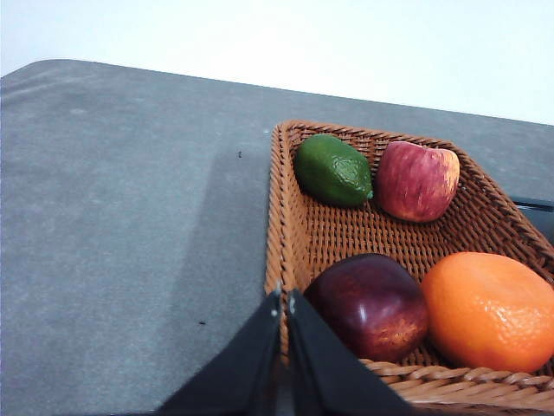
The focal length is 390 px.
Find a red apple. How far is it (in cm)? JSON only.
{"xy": [416, 178], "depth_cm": 33.1}
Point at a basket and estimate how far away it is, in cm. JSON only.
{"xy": [312, 234], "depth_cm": 33.2}
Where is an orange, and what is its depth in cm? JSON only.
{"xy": [491, 307], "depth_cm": 20.9}
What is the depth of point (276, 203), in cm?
26.9
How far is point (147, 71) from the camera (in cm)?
67.5
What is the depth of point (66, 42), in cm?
65.5
